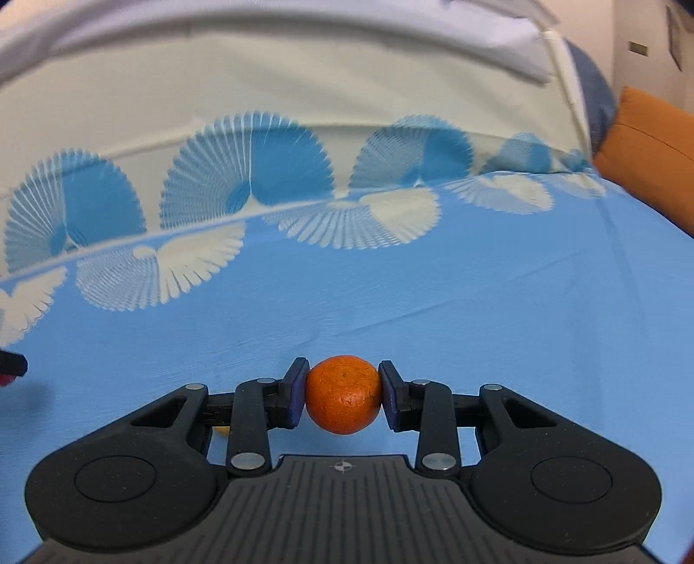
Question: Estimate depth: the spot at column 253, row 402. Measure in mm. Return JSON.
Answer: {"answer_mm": 82}

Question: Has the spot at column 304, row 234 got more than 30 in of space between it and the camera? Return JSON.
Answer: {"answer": false}

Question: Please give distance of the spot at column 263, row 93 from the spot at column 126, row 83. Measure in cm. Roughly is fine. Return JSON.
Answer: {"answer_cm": 21}

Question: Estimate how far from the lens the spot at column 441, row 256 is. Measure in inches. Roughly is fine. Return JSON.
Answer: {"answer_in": 15}

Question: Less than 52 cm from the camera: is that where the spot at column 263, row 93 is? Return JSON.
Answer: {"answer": true}

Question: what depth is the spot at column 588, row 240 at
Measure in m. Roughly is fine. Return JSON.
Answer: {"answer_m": 0.42}

